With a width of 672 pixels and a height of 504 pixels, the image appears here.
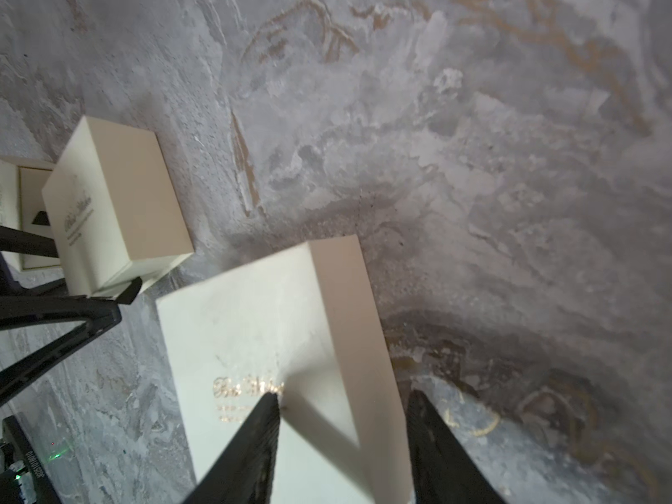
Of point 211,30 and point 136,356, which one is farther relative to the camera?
point 136,356

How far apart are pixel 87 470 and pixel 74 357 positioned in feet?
0.360

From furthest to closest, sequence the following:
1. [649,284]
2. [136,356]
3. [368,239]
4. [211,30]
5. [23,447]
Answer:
[23,447]
[136,356]
[211,30]
[368,239]
[649,284]

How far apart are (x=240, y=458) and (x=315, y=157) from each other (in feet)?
0.339

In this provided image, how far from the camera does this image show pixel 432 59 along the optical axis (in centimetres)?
9.8

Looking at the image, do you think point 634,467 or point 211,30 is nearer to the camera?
point 634,467

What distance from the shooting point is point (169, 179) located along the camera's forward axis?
18.0 centimetres

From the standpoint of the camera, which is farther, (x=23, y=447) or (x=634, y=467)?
(x=23, y=447)

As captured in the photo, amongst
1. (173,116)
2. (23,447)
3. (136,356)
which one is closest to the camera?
(173,116)

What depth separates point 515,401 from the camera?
95 millimetres

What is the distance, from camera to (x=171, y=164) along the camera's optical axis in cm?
17.8

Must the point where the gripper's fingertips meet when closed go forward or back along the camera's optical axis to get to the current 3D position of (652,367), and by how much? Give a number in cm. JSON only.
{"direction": "back", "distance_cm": 1.9}

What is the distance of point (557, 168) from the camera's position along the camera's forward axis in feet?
0.272

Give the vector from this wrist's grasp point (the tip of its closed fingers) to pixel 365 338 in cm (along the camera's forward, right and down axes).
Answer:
(0.8, 0.7, -2.0)

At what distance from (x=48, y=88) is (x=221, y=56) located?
22.9 centimetres

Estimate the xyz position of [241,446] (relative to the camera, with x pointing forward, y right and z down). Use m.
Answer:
(0.072, -0.024, 0.046)

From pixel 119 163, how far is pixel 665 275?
0.232 meters

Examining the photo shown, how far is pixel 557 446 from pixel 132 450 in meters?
0.299

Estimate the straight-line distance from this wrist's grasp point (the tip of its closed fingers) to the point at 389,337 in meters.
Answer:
0.032

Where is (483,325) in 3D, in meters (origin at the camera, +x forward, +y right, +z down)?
(0.097, 0.052, 0.024)

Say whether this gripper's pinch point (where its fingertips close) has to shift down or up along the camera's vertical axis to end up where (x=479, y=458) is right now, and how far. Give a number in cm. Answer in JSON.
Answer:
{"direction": "down", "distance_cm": 2.1}

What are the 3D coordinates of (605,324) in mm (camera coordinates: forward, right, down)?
(81, 80, 20)

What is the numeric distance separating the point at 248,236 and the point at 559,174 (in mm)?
133

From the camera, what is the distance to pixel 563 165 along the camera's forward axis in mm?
82

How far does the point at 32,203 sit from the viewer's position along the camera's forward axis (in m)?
0.224

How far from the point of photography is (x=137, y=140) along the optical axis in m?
0.173

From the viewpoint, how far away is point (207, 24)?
0.152m
